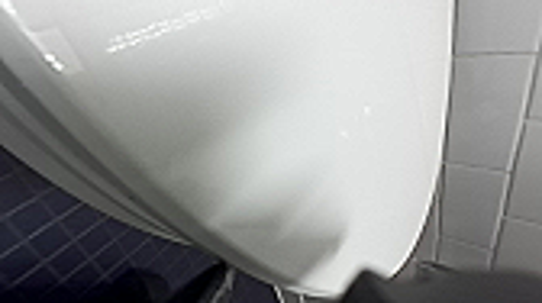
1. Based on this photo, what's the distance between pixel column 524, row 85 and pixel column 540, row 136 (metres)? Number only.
0.070
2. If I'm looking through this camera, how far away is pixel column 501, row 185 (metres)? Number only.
0.404
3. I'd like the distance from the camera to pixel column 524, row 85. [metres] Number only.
0.330
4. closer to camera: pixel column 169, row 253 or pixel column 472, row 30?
pixel column 472, row 30
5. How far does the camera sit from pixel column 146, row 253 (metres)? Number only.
0.654
